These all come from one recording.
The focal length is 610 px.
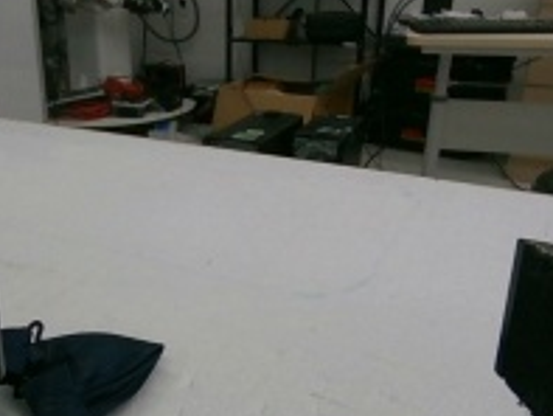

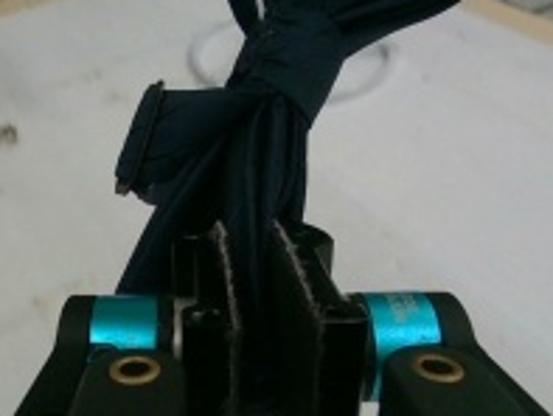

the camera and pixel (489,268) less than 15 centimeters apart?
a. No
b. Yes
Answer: a
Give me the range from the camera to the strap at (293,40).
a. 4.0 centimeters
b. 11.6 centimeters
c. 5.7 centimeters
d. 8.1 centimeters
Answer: b
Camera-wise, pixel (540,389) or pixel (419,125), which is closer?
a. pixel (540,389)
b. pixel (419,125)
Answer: a
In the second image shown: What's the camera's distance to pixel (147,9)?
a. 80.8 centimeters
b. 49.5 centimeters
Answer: b
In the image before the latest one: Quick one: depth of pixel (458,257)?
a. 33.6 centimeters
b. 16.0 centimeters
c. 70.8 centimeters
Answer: a
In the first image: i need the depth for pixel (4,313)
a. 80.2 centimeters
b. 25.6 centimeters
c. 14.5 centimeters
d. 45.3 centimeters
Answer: b
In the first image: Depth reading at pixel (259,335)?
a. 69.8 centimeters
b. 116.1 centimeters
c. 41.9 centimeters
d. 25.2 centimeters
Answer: d
